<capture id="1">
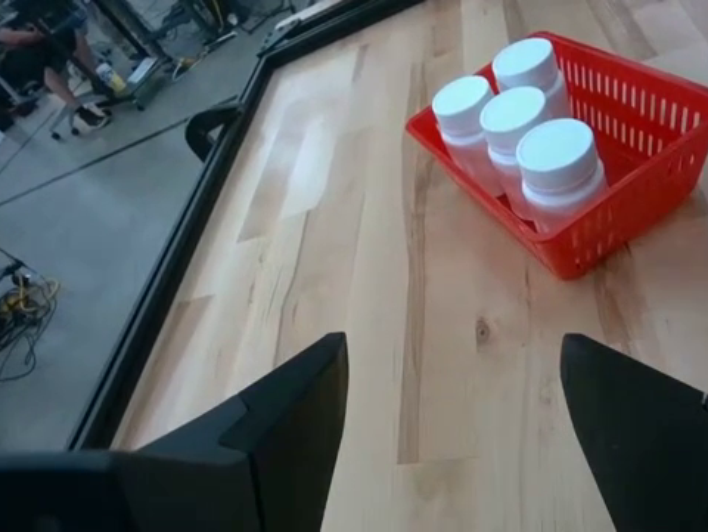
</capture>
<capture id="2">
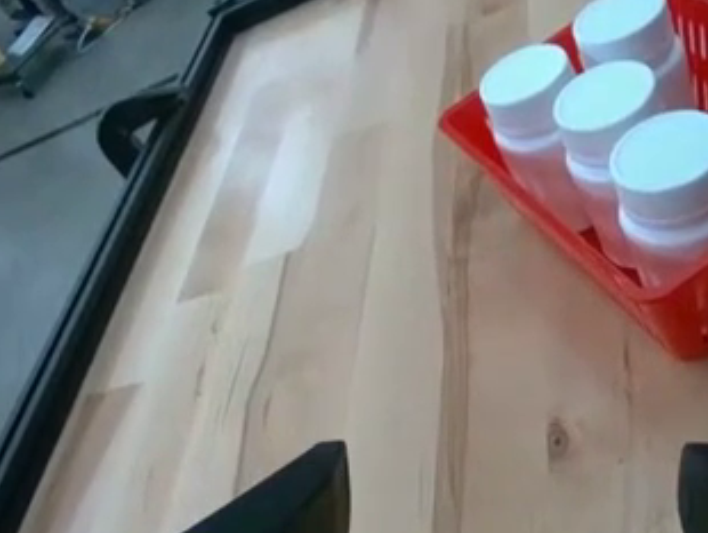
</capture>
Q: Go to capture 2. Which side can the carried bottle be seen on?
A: Right
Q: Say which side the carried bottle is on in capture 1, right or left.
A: Right
